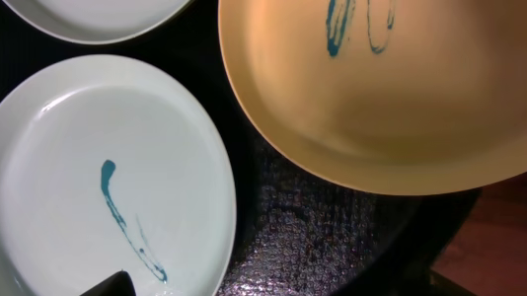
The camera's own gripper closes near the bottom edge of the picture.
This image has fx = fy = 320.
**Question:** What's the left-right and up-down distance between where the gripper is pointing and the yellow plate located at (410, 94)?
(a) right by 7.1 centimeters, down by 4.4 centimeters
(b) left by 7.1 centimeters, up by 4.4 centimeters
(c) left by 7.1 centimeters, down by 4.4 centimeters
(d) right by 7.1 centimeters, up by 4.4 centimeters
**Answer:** d

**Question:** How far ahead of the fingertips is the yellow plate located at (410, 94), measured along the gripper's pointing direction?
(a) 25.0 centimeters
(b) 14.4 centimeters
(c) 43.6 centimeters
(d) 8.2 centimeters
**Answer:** d

